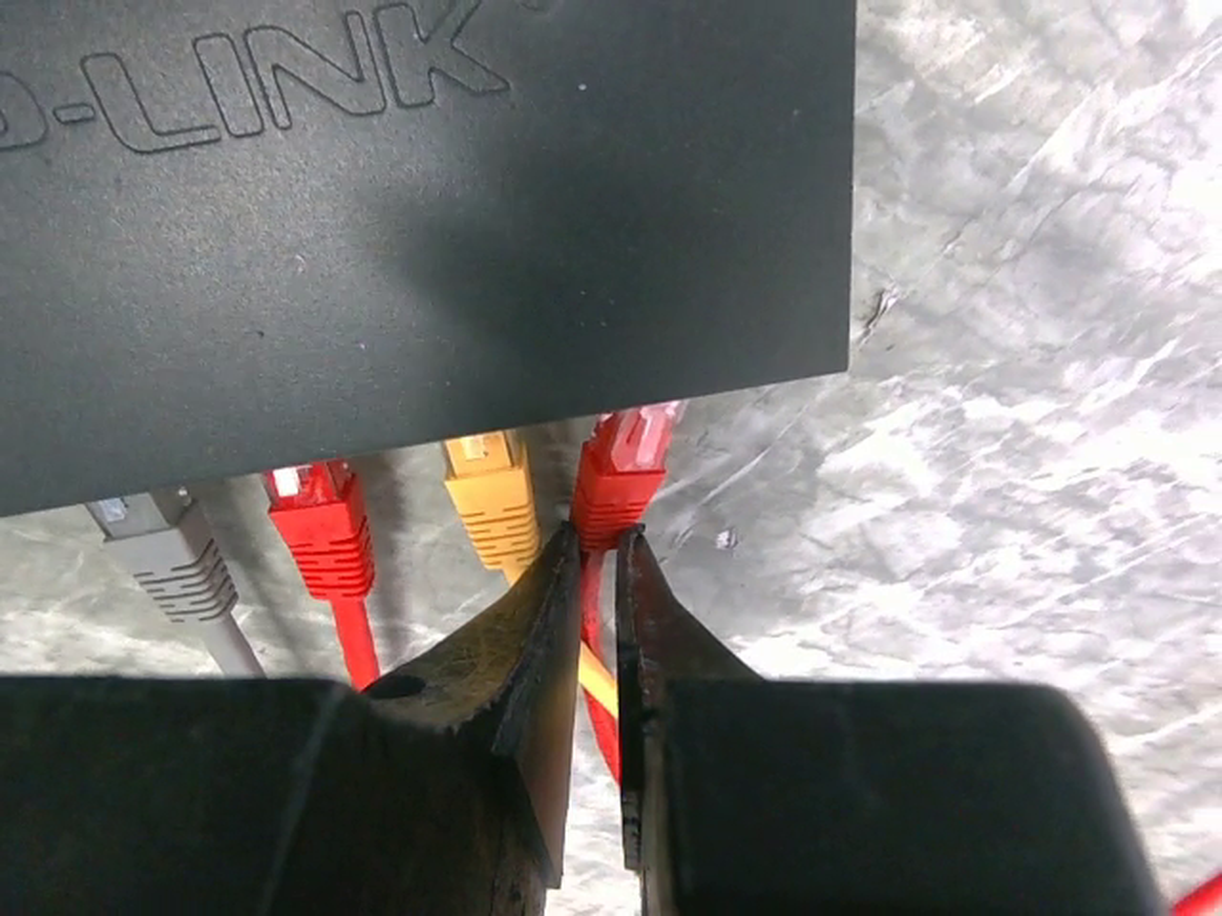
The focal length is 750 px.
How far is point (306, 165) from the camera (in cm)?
8.6
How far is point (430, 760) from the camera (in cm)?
4.6
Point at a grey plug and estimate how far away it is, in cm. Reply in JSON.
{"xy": [161, 544], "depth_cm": 12.6}
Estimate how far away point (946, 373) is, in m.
0.141
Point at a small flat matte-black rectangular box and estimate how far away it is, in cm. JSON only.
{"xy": [422, 247], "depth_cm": 9.2}
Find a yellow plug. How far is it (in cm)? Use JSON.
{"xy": [493, 493], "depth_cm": 12.7}
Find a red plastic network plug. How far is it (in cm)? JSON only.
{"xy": [619, 476], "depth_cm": 13.0}
